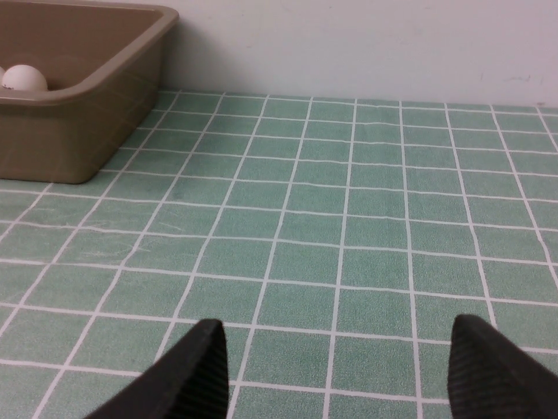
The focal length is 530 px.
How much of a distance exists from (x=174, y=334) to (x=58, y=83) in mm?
392

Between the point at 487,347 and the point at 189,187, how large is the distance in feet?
1.196

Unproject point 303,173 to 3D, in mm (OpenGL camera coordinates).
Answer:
(21, 31, -453)

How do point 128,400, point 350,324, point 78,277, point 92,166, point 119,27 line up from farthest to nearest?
point 119,27 > point 92,166 > point 78,277 > point 350,324 > point 128,400

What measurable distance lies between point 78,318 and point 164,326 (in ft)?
0.172

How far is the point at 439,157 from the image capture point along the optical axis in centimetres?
46.9

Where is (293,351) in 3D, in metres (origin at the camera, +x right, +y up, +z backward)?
(0.008, -0.080, -0.296)

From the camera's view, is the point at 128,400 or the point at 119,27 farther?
the point at 119,27

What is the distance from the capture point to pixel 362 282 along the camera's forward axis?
0.340 meters

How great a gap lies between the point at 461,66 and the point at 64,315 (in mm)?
437

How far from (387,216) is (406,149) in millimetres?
108

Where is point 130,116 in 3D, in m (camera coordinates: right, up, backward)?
(-0.135, 0.085, -0.499)

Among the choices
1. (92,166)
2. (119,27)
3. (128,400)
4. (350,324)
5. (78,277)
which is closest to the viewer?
(128,400)

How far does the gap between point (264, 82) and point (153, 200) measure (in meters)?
0.224

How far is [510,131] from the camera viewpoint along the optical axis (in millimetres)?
509

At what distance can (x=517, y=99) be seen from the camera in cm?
55.1

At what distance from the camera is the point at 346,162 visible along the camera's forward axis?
46.6 cm

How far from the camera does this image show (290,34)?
54.9 cm

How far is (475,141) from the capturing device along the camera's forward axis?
1.622 feet

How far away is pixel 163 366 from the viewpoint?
94 mm

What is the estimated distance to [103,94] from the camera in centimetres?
42.8

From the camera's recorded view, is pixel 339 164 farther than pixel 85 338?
Yes
